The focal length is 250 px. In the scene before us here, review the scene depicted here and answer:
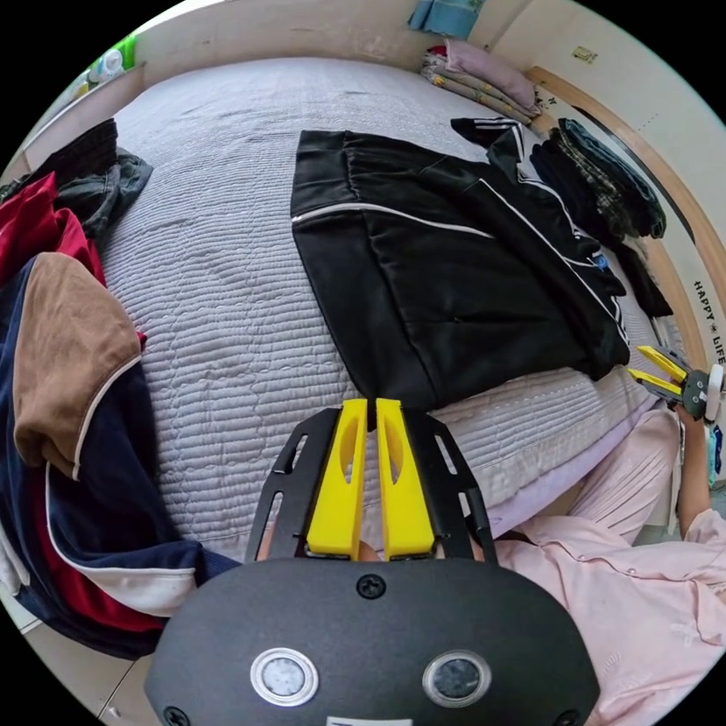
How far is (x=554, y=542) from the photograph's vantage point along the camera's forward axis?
0.991ft

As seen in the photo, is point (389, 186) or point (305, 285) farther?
point (389, 186)

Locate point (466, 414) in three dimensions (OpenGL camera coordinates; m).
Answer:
(0.113, -0.055, -0.249)

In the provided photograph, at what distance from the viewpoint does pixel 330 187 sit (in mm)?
297

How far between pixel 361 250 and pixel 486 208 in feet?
0.835

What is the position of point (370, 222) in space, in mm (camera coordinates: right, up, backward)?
(7, 172, -279)

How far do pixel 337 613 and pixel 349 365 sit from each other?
19.1cm

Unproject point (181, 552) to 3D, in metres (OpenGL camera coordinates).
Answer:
(-0.146, -0.140, -0.123)

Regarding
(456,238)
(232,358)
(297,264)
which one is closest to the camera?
(232,358)

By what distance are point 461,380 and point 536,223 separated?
431 mm

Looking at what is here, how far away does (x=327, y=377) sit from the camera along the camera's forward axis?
22.1 centimetres

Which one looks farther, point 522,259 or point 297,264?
point 522,259

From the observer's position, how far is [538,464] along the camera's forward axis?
0.847ft

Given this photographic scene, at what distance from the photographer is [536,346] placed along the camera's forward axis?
279mm

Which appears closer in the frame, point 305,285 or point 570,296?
point 305,285

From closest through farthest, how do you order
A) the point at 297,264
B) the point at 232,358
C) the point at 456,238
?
the point at 232,358
the point at 297,264
the point at 456,238

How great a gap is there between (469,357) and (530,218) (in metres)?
0.395

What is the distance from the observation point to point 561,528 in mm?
339

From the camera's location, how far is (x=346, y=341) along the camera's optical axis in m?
0.225

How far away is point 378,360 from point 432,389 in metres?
0.057

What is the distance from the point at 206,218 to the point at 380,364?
0.967ft

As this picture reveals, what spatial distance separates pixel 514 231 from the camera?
334 mm

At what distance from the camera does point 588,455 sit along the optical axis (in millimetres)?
289
